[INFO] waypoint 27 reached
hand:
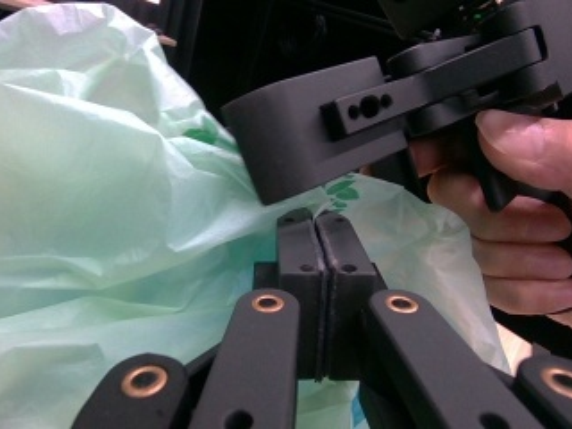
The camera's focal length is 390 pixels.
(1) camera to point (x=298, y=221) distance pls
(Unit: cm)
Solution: about 11.3 centimetres
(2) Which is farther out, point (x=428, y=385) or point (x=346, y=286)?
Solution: point (x=346, y=286)
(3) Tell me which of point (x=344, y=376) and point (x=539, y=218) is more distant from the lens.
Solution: point (x=539, y=218)
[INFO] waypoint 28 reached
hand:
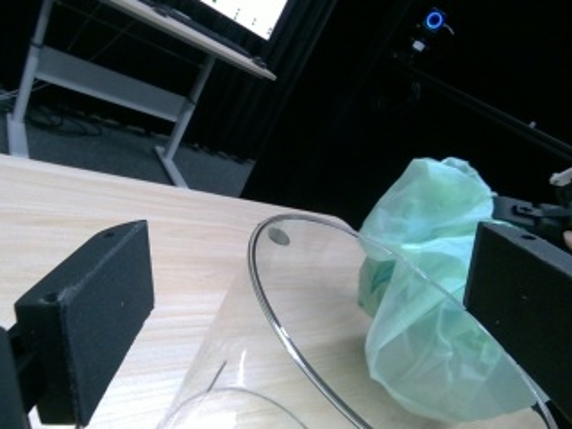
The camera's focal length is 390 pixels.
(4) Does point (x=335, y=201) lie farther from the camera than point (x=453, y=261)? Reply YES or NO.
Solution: YES
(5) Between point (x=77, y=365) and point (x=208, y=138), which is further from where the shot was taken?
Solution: point (x=208, y=138)
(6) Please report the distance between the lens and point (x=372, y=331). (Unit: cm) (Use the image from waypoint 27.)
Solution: about 7.2 centimetres
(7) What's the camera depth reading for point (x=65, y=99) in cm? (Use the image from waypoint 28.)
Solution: about 207.0 centimetres
